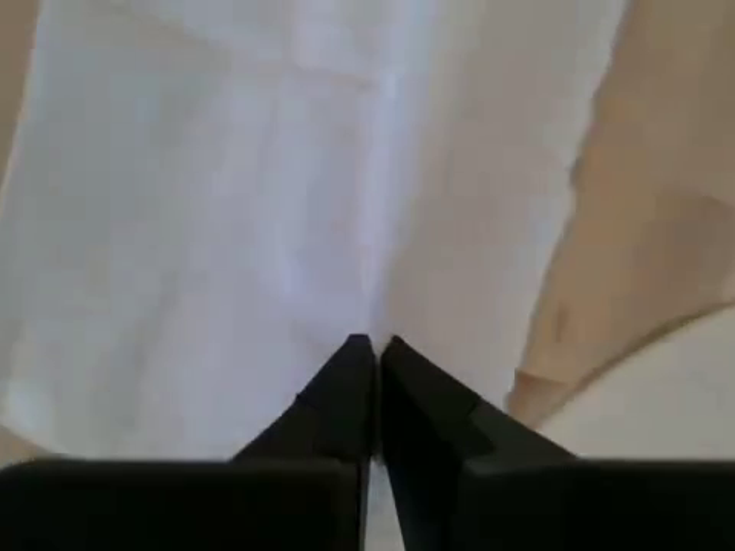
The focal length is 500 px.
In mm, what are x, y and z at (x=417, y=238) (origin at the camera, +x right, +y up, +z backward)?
(15, 12, -161)

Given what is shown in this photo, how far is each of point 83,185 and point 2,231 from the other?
24 mm

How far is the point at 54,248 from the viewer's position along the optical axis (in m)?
0.129

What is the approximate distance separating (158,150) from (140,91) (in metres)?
0.016

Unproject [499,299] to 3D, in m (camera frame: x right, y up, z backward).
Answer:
(0.045, -0.008, -0.174)

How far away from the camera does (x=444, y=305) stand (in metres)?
0.168

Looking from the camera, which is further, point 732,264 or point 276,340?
point 732,264

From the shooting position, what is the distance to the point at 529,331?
0.181 m

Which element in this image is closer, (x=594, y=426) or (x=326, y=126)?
(x=326, y=126)

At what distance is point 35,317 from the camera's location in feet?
0.428

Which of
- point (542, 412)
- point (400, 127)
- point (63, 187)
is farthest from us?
point (542, 412)

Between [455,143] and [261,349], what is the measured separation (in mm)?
88

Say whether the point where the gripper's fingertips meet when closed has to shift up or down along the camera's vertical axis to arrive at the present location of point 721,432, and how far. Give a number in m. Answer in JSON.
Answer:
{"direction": "down", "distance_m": 0.047}

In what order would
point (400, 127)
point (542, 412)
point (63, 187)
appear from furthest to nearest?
1. point (542, 412)
2. point (400, 127)
3. point (63, 187)

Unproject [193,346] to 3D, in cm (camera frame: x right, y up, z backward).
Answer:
(-5.2, -2.1, -14.4)

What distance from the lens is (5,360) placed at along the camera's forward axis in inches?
5.12

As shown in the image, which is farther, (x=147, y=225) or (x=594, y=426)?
(x=594, y=426)

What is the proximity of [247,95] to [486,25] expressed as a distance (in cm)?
7.6

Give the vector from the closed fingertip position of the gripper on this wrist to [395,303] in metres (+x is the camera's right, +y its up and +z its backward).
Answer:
(0.007, 0.010, -0.052)

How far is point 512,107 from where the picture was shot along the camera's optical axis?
16.2 centimetres

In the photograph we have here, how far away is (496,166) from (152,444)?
0.138m

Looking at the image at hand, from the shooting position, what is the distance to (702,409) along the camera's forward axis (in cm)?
21.0

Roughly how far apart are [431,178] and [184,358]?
94 millimetres

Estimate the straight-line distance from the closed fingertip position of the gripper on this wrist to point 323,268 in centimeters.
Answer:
4.8

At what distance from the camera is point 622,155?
0.179 metres

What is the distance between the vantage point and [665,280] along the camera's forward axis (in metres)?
0.195

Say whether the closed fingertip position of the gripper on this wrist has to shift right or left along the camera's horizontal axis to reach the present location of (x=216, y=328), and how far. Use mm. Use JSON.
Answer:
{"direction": "left", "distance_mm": 47}
